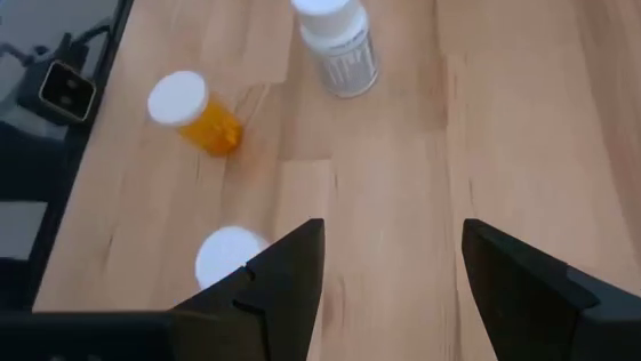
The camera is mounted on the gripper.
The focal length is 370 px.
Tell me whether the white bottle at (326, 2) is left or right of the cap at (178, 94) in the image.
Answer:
Right.
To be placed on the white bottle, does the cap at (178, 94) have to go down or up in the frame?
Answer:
Up.
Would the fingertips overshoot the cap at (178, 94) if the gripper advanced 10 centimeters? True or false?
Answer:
False.
